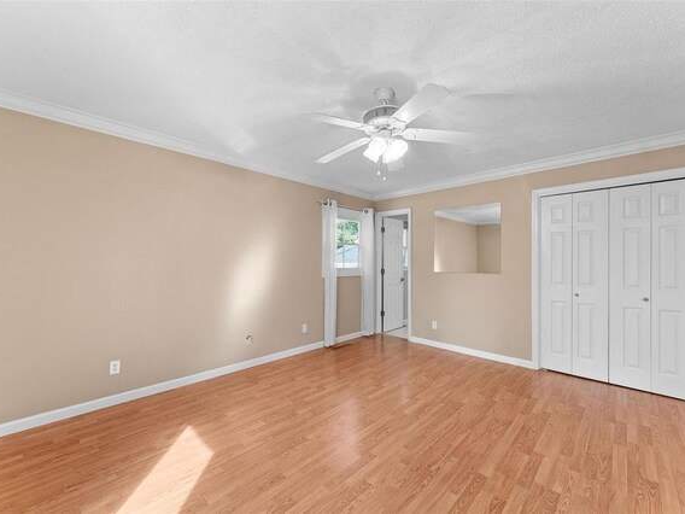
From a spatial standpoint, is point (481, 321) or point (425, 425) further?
point (481, 321)

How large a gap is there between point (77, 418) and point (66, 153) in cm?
225

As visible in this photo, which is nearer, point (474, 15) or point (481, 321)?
point (474, 15)

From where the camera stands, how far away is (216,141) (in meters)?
3.33

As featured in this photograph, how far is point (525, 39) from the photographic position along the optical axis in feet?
5.59

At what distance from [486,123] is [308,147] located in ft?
5.94

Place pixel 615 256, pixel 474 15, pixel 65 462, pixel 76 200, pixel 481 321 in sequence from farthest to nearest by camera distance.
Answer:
pixel 481 321 > pixel 615 256 > pixel 76 200 > pixel 65 462 > pixel 474 15

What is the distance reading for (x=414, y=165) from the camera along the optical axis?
13.0 ft

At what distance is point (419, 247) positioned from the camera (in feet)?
16.7

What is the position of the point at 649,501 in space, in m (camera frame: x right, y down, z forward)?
(1.73, 1.38, 1.71)

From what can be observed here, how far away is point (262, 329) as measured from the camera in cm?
410

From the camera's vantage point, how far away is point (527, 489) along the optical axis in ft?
5.94

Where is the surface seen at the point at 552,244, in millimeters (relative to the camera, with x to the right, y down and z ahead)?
(2605, -157, 3772)

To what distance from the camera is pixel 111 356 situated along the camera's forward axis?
115 inches

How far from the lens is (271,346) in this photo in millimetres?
4201

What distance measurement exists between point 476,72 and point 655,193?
8.62 feet

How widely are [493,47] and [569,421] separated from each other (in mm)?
2898

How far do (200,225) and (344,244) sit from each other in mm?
2370

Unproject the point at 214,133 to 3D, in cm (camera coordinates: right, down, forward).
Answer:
(-127, -122, 310)

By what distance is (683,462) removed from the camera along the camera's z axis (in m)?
2.02

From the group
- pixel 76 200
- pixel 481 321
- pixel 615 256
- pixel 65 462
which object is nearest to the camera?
pixel 65 462

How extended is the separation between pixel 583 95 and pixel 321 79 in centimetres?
196

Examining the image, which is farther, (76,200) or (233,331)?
(233,331)
